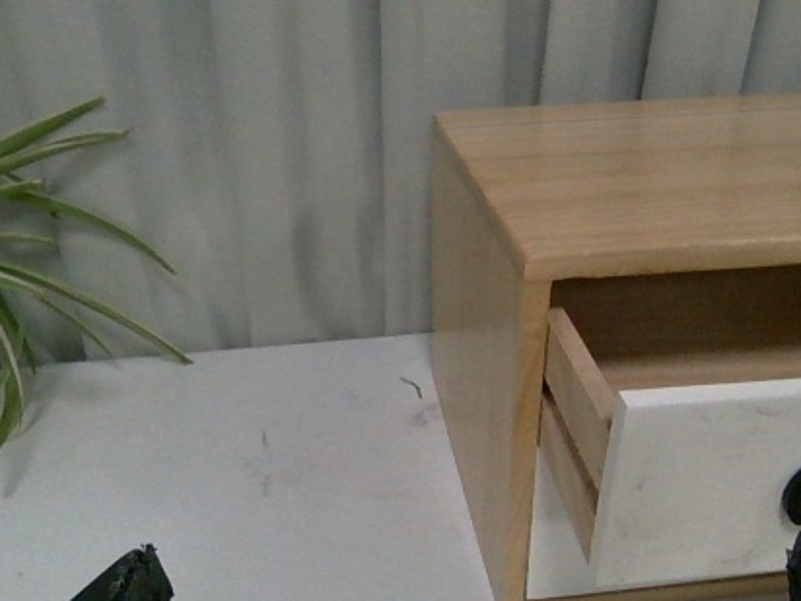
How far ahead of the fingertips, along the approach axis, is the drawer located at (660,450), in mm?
Around 119 mm.
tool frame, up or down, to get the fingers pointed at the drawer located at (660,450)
Down.
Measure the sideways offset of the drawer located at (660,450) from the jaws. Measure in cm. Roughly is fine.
8 cm to the right.
